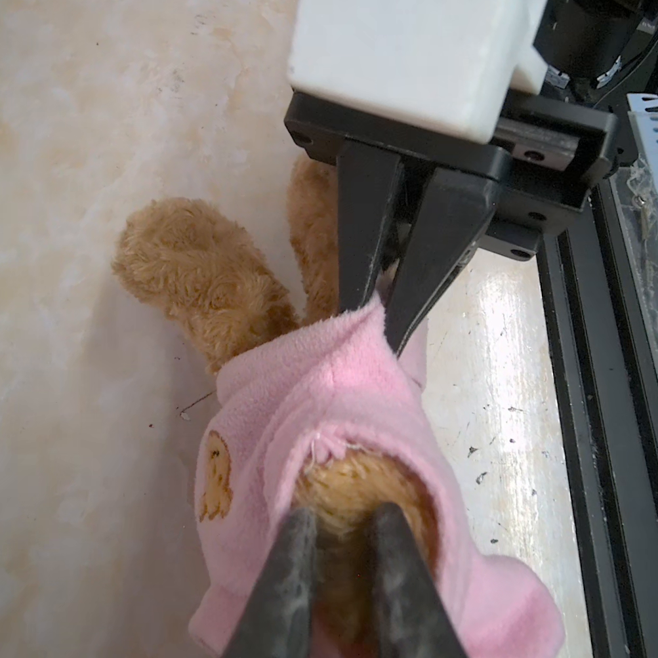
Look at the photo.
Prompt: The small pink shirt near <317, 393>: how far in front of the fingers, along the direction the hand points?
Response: 30 millimeters

